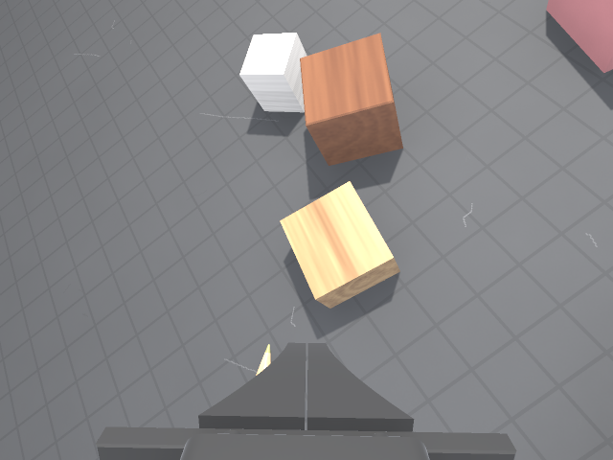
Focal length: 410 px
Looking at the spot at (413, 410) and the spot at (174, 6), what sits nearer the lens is the spot at (413, 410).
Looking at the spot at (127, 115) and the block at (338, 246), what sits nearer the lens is the block at (338, 246).
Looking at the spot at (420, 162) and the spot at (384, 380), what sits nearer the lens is the spot at (384, 380).
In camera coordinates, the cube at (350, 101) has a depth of 19 cm.
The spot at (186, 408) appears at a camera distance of 21 cm.
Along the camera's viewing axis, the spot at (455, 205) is 20 cm out.
